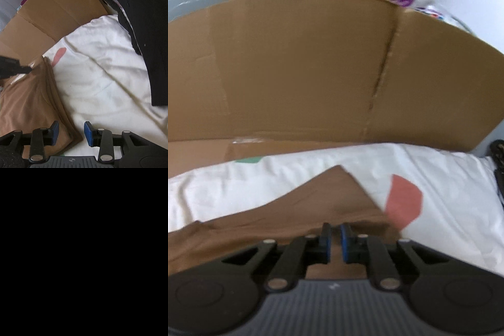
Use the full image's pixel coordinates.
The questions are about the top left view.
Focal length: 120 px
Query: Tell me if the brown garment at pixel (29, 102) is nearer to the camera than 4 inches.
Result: No
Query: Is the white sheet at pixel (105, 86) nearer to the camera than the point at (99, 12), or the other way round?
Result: white sheet at pixel (105, 86)
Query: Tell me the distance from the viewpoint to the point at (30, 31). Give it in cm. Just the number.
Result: 38.4
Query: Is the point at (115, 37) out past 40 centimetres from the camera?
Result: No
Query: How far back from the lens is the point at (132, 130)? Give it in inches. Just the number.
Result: 5.0
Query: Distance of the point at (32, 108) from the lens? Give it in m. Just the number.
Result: 0.254
